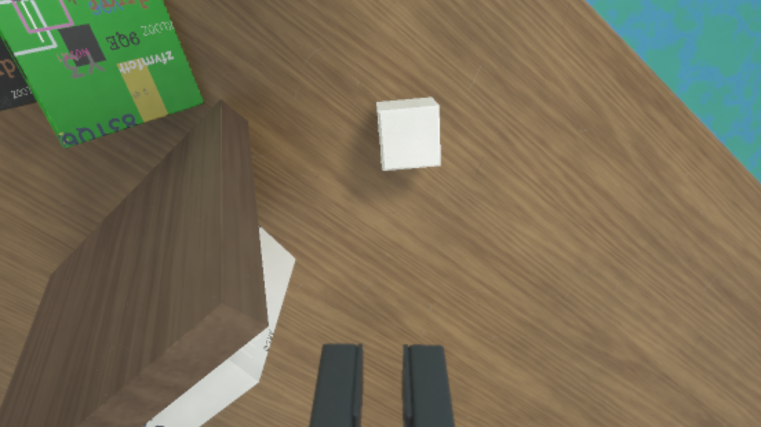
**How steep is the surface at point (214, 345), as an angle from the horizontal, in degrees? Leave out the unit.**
20

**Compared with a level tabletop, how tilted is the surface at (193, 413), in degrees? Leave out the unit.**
0

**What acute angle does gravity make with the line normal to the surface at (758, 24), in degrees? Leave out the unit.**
0

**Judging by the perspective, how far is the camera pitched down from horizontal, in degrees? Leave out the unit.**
68

